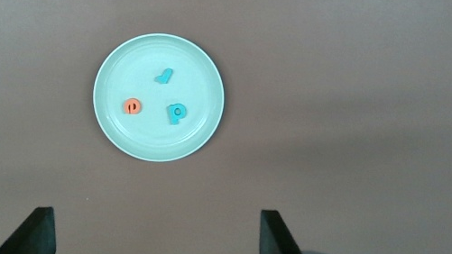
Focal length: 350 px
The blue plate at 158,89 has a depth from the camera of 22 inches.
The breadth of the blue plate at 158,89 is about 8 inches.
